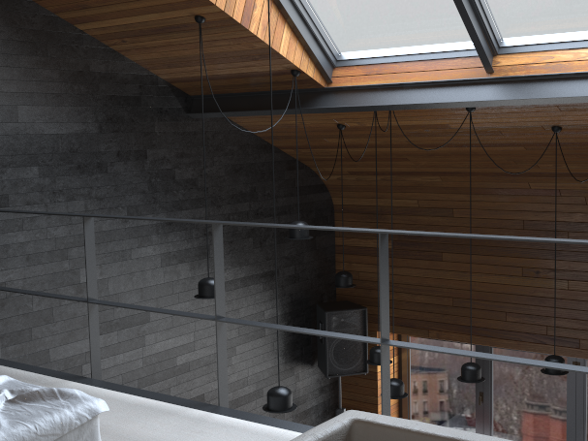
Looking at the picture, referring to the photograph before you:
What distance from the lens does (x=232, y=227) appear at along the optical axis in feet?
25.8

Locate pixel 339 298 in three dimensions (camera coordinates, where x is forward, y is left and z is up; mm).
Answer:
(9293, -493, -839)

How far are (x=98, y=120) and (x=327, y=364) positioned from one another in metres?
3.52

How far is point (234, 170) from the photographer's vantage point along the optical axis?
7847 mm

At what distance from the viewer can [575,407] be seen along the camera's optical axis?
27.4 feet

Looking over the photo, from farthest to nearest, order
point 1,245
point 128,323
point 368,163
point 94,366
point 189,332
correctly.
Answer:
1. point 368,163
2. point 189,332
3. point 128,323
4. point 1,245
5. point 94,366

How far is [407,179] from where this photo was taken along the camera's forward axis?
27.5ft

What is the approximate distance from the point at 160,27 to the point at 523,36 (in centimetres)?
248

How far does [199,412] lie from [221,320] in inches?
17.8

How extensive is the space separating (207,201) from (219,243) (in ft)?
11.2

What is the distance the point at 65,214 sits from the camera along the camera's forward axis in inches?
188

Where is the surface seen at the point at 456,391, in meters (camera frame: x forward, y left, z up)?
(9.10, -1.73, -1.81)

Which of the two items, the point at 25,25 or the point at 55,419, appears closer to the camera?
the point at 55,419

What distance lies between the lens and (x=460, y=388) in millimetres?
9068

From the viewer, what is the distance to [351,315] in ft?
28.3

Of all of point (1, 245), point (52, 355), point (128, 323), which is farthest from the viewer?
point (128, 323)

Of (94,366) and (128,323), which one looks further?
(128,323)

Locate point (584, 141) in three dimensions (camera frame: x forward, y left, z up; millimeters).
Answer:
(6553, -2219, 606)

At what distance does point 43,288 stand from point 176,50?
1.99 meters

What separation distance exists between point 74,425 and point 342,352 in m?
7.01

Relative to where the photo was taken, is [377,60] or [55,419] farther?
[377,60]

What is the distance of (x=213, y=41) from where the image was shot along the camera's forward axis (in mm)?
6074

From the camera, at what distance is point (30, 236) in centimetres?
606
